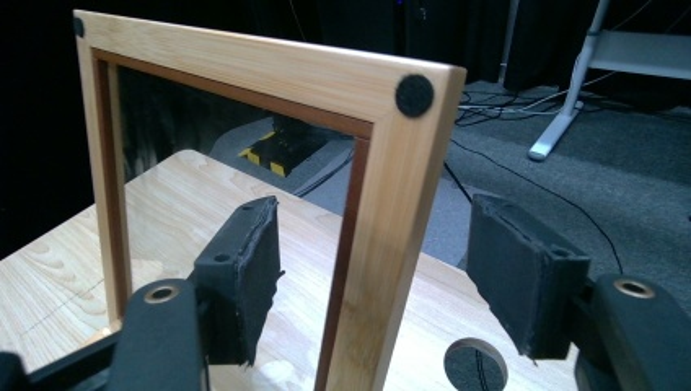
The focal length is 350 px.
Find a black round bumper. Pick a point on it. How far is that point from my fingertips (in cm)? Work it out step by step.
Where the fingertips would meet: pixel (372, 222), depth: about 11.2 cm
Black round bumper: pixel (416, 96), depth: about 9.2 cm
Ahead = object depth - fingertip depth = 9.2 - 11.2 = -2.0 cm
Right of the fingertips: about 1.0 cm
Down from the fingertips: about -3.4 cm
Distance = sqrt(ahead^2 + right^2 + down^2) = sqrt((-2.0)^2 + 1.0^2 + (-3.4)^2) = 4.1 cm
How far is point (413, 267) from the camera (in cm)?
11.2
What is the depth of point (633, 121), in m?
1.573
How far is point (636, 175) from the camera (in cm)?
132.8
